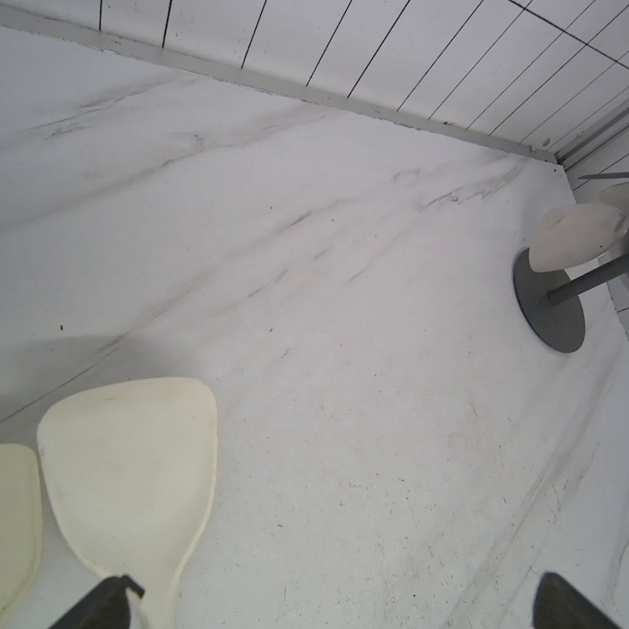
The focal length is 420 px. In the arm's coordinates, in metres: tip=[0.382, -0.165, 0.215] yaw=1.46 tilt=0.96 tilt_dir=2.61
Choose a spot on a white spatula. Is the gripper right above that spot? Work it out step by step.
White spatula: pixel (125, 439)
Going straight down, the gripper lands at: (156, 557)
Gap right in the image ≈ -0.028 m
Gap up in the image ≈ 0.057 m
Image right, in the arm's axes = (cos(yaw), sin(yaw)) = (cos(1.46), sin(1.46)) = (0.111, 0.994)
Image up, in the arm's axes = (-sin(yaw), cos(yaw)) = (-0.994, 0.111)
Move = gap right · image right + gap up · image up = -0.028 · (0.111, 0.994) + 0.057 · (-0.994, 0.111) = (-0.060, -0.022) m
Target = tip + move = (0.382, -0.165) + (-0.060, -0.022) = (0.322, -0.187) m
Distance to move = √((-0.060)² + (-0.022)²) = 0.064 m
Lined up (within 0.02 m)? 0.064 ≥ 0.02, so no
